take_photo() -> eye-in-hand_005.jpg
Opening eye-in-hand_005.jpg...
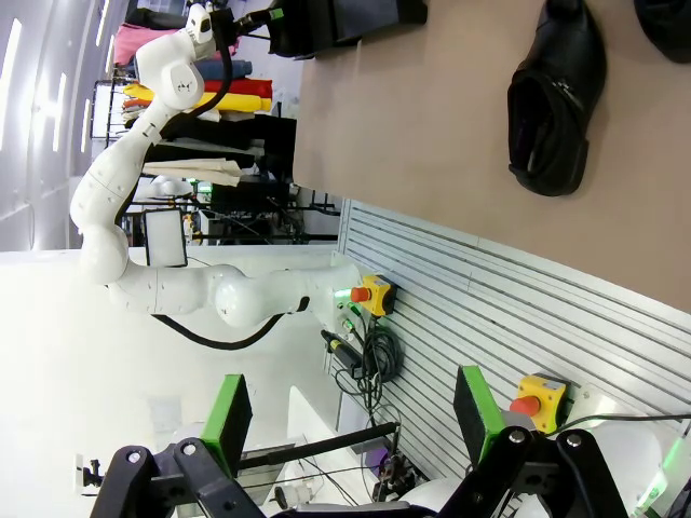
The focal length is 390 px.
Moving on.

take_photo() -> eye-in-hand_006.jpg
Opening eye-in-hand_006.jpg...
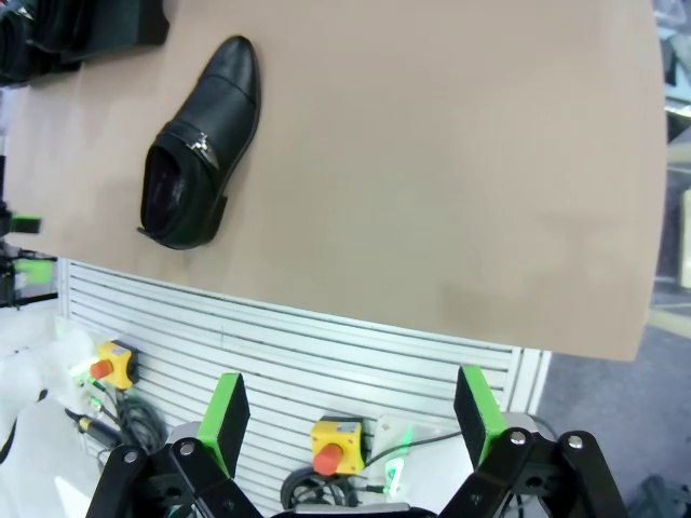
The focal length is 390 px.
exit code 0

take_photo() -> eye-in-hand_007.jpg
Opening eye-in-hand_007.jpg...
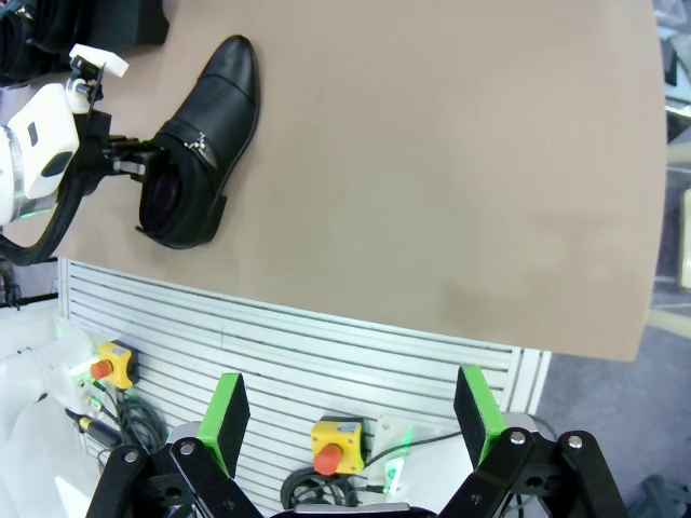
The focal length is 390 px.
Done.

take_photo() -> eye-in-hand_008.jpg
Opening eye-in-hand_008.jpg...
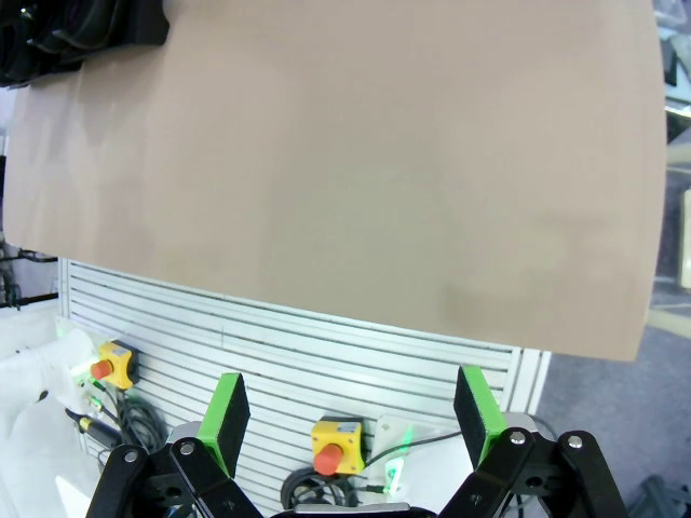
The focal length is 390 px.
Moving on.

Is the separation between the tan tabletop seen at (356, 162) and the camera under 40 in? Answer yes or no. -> Yes
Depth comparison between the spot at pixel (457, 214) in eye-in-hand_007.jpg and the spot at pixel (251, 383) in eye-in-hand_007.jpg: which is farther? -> The spot at pixel (251, 383) in eye-in-hand_007.jpg
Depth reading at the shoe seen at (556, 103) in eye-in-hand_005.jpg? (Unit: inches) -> Roughly 13.3 in
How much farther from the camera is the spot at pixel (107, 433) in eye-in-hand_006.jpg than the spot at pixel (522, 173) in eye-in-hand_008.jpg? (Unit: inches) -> 15.6 in
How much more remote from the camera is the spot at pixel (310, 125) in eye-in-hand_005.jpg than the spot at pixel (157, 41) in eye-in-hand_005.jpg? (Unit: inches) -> Roughly 14.0 in
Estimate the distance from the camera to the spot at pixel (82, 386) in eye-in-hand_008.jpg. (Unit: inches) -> Roughly 27.8 in
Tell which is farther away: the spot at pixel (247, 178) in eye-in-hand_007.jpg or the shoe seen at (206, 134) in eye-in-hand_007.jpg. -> The spot at pixel (247, 178) in eye-in-hand_007.jpg
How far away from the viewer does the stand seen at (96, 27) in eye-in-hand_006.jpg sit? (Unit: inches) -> Roughly 17.0 in
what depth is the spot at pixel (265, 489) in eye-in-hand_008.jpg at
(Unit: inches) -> Roughly 26.9 in
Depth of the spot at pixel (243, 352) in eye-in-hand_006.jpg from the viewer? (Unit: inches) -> Roughly 25.7 in
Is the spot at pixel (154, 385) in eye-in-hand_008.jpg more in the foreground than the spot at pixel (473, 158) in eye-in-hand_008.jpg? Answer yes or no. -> No
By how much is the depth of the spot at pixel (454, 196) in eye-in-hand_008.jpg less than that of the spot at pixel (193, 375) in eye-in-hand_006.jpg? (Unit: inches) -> 11.6 in
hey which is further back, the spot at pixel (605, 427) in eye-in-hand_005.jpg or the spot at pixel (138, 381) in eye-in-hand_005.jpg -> The spot at pixel (138, 381) in eye-in-hand_005.jpg
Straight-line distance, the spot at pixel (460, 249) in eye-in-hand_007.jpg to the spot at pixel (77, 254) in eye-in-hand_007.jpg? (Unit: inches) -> Roughly 24.2 in
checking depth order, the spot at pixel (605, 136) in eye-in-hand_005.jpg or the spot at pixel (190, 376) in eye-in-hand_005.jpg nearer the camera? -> The spot at pixel (605, 136) in eye-in-hand_005.jpg
